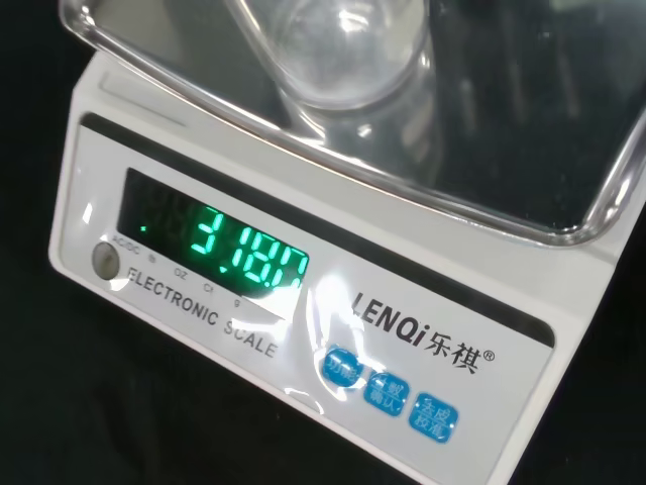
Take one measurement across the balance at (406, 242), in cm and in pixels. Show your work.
Real size ≈ 20.3 cm
Endpoints: (50, 242), (625, 242)
Apparent size = 625 − 50 = 575 px
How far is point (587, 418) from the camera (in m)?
0.212
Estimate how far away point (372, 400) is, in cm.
19.7
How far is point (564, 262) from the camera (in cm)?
17.0
